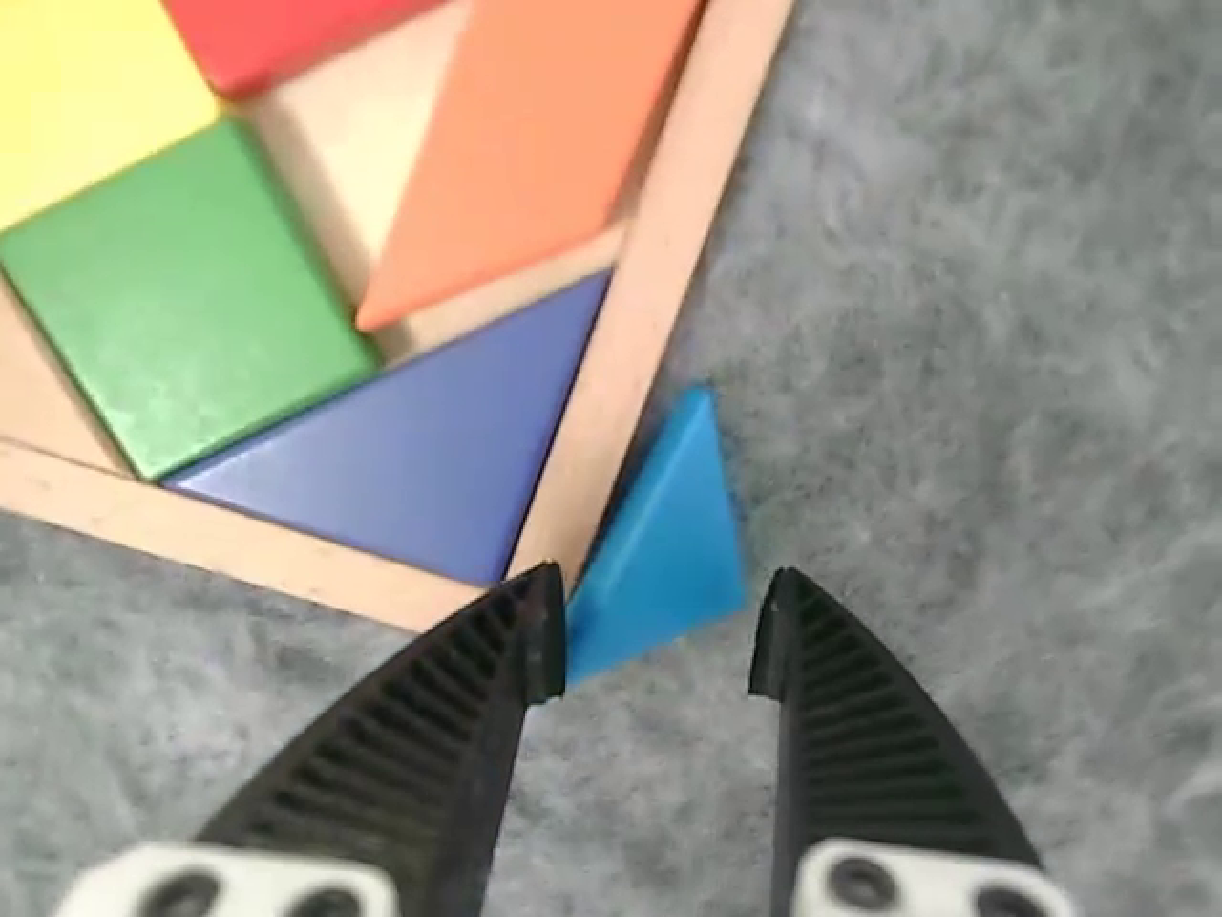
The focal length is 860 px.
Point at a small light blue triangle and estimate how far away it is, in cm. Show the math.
Position in the image: (659, 547)
Edges: (613, 522), (744, 592)
Apparent size = sqrt((744 - 613)**2 + (592 - 522)**2) = 149 px
Real size ~ 2.2 cm
Depth = focal length * real size / apparent size = 860 * 2.2 / 149 = 12.7 cm
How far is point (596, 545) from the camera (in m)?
0.129
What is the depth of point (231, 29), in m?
0.105
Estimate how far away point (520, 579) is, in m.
0.113
